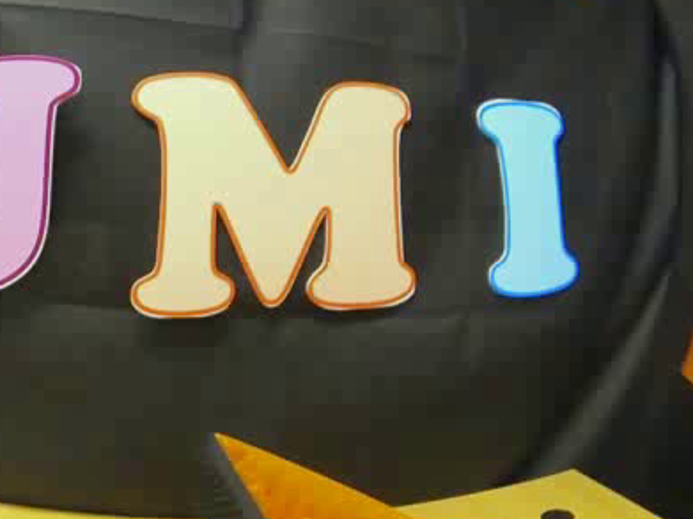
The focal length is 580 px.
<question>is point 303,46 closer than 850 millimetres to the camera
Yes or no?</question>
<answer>Yes</answer>
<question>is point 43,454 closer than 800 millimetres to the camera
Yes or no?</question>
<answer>Yes</answer>
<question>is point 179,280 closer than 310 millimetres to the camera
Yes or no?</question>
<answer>No</answer>
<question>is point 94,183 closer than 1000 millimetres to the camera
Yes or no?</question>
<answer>Yes</answer>
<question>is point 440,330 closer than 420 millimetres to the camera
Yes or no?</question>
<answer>No</answer>
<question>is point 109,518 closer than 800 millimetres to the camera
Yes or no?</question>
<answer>Yes</answer>
